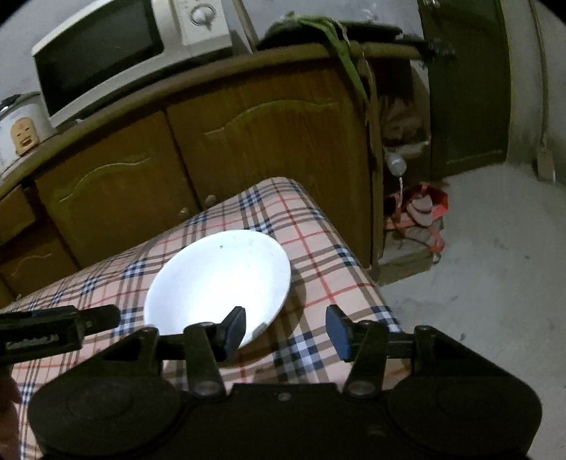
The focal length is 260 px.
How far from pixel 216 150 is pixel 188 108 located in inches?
3.81

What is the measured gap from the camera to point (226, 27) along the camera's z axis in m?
0.365

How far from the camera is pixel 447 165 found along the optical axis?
1.186 meters

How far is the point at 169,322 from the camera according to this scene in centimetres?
23.3

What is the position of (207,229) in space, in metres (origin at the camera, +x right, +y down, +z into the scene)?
(-0.118, -0.030, 0.396)

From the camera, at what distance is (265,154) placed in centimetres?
47.3

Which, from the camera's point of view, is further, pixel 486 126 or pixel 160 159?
pixel 486 126

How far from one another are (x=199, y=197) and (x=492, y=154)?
68.67 inches

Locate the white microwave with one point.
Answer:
[106, 53]

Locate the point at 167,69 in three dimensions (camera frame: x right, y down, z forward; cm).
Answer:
(-23.9, -36.6, 41.0)

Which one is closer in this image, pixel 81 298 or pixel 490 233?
pixel 81 298

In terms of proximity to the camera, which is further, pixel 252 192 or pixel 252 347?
pixel 252 192

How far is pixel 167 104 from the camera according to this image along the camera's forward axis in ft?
1.246

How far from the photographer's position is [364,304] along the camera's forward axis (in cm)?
23.4

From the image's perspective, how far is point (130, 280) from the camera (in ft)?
1.092

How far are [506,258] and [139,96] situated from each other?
1202mm

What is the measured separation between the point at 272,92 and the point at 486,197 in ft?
3.996

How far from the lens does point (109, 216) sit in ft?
1.540
